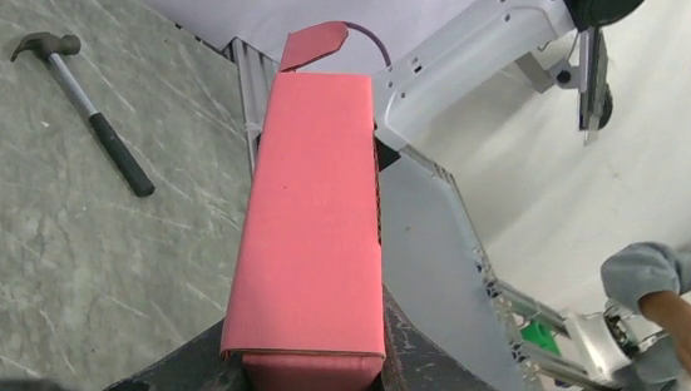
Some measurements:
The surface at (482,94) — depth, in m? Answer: 1.214 meters
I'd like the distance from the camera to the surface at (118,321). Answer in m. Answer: 0.375 meters
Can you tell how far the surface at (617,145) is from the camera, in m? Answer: 1.535 meters
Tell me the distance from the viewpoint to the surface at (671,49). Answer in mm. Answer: 1265 millimeters
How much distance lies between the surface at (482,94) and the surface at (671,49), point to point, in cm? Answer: 47.4 centimeters
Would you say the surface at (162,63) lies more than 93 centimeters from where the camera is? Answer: no
